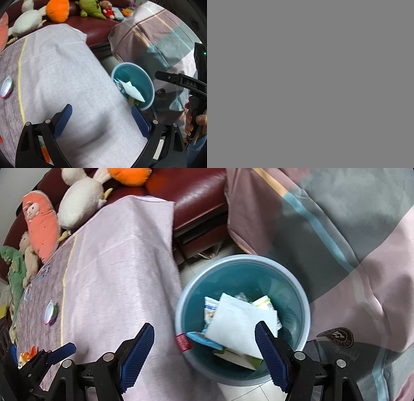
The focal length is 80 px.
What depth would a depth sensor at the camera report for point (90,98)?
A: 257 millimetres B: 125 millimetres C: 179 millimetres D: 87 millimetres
C

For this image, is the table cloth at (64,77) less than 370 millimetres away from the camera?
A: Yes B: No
A

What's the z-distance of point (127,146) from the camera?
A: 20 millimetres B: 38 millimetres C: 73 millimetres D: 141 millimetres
D

